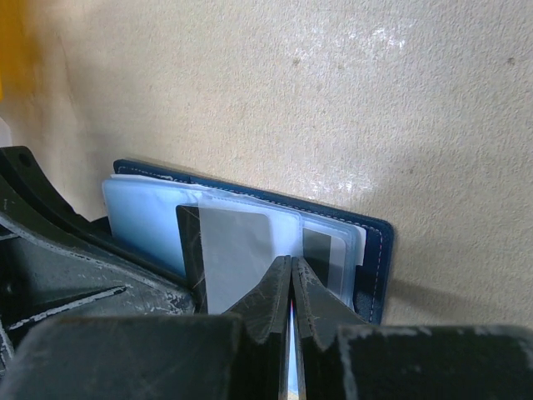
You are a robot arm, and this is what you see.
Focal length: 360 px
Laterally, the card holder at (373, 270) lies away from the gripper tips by 3.1 cm right.
